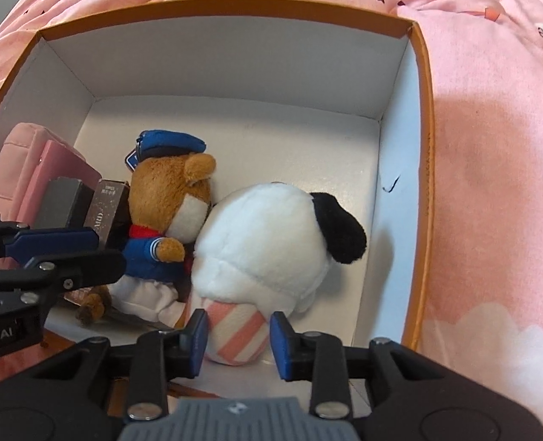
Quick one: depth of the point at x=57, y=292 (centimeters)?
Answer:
approximately 10.7 cm
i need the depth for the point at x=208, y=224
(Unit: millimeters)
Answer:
approximately 181 mm
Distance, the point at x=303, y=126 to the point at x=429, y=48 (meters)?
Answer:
approximately 0.134 m
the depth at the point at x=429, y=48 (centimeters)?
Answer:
approximately 21.6 cm
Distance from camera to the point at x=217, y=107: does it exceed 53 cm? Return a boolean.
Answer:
false
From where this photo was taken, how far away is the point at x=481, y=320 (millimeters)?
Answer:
approximately 143 mm
